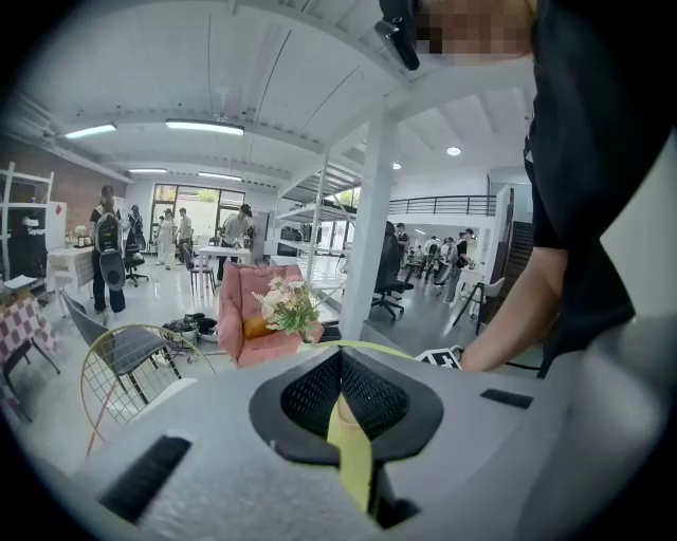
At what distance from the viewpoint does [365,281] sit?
167.4 cm

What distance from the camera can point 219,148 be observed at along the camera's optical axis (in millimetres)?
2617

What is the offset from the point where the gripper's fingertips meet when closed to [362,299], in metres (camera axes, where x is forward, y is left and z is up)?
(1.604, -0.247, -0.312)

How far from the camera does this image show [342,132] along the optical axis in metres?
2.02

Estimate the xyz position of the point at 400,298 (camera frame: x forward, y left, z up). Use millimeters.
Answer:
(1865, -752, -396)

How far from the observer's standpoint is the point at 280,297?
0.34m

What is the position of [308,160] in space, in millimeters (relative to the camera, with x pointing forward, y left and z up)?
(3313, 716, 2496)

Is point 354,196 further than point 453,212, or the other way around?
point 354,196

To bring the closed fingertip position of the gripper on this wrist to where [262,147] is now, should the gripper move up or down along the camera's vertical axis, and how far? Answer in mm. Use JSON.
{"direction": "up", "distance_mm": 2608}

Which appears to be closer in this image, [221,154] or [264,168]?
[221,154]

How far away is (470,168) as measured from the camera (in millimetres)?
4945

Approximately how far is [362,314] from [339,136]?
260.0 cm

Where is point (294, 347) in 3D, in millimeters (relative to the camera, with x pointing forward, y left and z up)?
(958, 289, -529)

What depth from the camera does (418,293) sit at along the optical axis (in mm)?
3377

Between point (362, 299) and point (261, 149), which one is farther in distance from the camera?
point (261, 149)

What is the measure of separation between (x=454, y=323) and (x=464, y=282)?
1128 mm

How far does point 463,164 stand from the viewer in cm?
507.0

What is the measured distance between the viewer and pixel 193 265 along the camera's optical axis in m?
2.08

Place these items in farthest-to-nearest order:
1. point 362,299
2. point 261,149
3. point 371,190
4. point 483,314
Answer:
point 261,149 → point 483,314 → point 362,299 → point 371,190

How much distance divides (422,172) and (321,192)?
303.34 inches

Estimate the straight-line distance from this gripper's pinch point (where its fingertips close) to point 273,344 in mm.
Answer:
1063

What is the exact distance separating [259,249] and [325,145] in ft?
14.02

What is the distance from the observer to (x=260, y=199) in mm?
5045

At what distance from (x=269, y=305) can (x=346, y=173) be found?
1725mm

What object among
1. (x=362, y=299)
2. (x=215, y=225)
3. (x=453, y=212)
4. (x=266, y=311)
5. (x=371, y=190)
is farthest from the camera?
(x=453, y=212)

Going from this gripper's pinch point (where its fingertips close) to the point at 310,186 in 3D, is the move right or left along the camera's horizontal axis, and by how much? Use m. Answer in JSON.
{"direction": "left", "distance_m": 0.425}

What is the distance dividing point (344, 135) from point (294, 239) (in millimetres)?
1966
